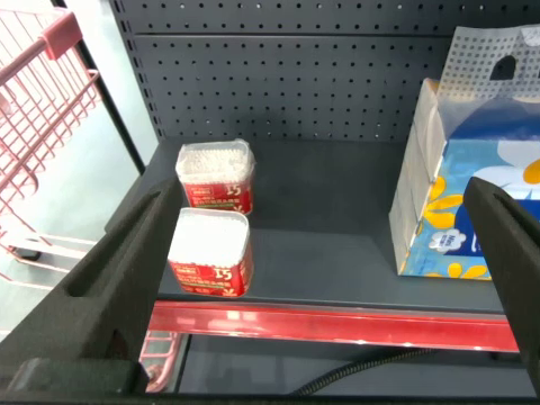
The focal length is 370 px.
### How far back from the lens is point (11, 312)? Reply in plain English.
The depth of point (11, 312) is 38.5 in.

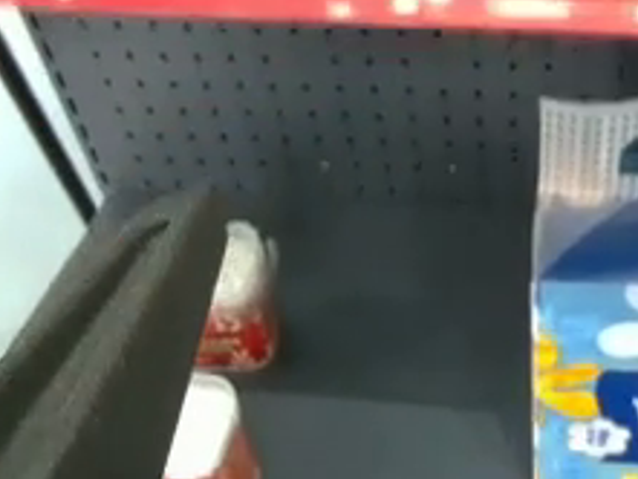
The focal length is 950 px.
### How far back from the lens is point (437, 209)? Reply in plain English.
The depth of point (437, 209) is 28.9 in.

